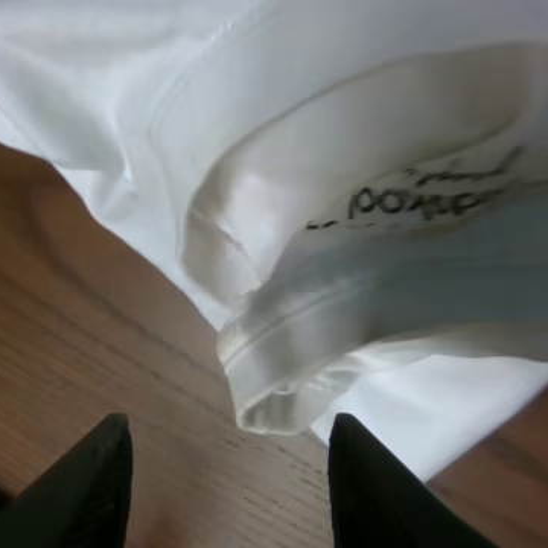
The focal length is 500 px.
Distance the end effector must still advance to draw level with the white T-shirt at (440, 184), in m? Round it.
approx. 0.06 meters
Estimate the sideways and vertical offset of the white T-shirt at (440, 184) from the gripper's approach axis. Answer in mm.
57 millimeters right; 37 millimeters up
